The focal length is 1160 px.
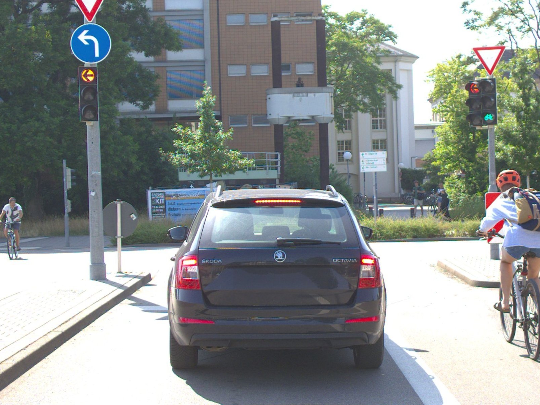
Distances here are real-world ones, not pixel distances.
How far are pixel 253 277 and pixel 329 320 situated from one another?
0.73 metres

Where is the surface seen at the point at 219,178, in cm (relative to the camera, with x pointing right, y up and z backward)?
(-195, 93, -4524)

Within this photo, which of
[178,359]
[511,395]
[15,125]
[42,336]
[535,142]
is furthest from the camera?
[15,125]

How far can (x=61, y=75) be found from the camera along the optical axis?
6403 centimetres

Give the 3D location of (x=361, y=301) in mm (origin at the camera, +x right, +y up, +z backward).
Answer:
(683, -729, -8566)

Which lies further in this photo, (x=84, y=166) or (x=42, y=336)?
(x=84, y=166)

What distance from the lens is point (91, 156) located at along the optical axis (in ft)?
183

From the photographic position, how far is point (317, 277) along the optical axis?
8492 mm

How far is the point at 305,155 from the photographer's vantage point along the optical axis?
67.0 m

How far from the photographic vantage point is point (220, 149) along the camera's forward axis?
44.8 metres

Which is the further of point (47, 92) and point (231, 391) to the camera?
point (47, 92)

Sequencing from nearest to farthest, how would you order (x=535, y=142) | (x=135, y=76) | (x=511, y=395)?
(x=511, y=395)
(x=535, y=142)
(x=135, y=76)

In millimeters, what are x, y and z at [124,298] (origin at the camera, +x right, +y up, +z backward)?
(-1845, -1210, -14708)

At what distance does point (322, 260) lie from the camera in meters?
8.52

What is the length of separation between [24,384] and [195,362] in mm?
1346

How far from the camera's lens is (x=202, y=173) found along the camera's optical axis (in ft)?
183

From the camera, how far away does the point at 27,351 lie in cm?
986

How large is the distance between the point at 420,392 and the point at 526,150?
34.6 m

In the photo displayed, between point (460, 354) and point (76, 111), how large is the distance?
159 ft

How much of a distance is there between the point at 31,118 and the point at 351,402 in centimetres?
4944

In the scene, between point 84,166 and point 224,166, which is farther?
point 84,166

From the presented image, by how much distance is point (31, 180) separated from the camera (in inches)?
2181

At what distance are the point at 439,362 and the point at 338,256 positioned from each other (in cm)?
189
